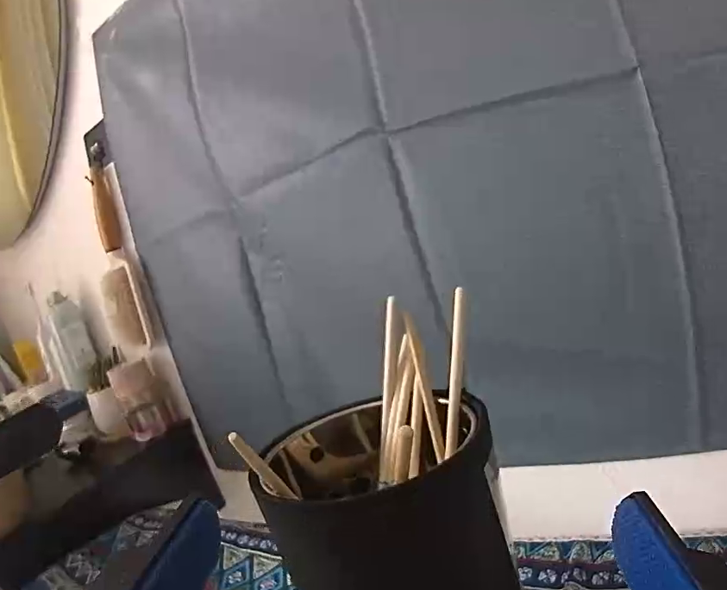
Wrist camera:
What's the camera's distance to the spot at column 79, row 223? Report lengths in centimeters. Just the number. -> 68.7
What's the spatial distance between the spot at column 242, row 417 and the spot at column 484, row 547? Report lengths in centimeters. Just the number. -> 46.5
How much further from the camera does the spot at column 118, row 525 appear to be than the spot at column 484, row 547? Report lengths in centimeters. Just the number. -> 33.8
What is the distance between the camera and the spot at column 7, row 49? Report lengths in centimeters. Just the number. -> 69.6
